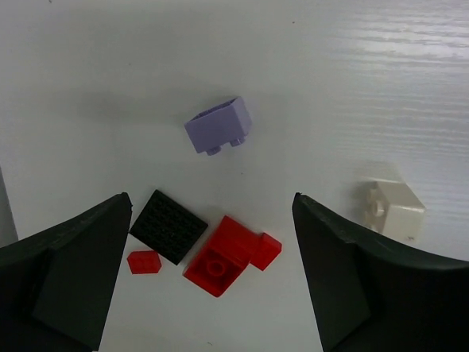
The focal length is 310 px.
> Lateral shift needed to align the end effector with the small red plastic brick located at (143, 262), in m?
0.059 metres left.
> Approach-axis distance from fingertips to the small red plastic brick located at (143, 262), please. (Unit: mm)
About 19 millimetres, forward only.
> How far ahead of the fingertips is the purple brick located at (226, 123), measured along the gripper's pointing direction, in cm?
Roughly 4.8 centimetres ahead of the tips.
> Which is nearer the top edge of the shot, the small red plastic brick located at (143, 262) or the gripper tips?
The gripper tips are closer to the top edge than the small red plastic brick located at (143, 262).
